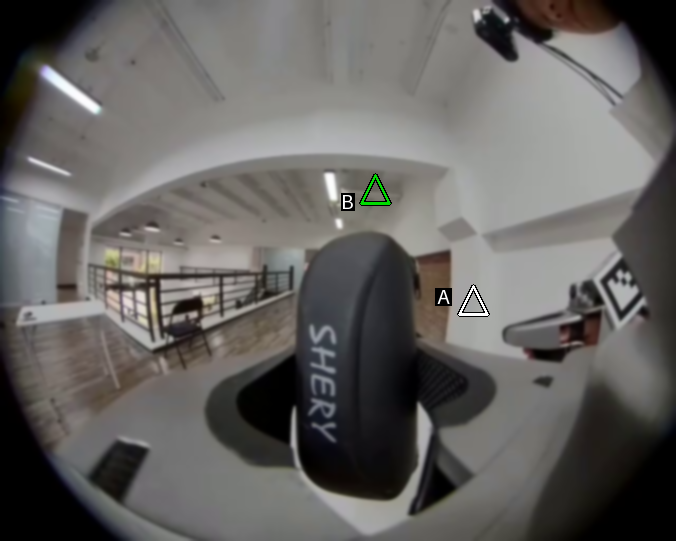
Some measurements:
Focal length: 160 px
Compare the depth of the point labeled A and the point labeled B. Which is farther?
The point labeled B
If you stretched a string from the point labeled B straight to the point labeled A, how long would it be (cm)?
262.1 cm
